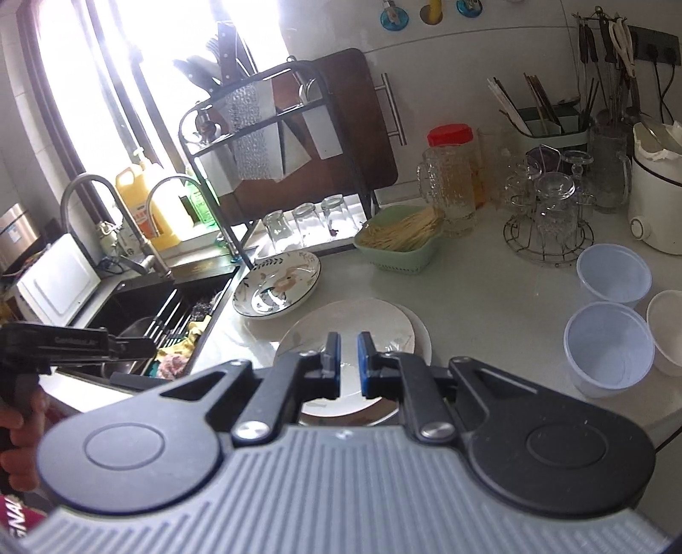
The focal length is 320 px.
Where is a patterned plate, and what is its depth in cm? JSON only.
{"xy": [282, 281], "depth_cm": 59.7}
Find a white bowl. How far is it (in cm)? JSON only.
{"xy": [609, 349], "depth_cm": 26.4}
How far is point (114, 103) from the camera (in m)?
0.747
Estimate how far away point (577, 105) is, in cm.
45.5
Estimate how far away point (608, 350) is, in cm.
26.2
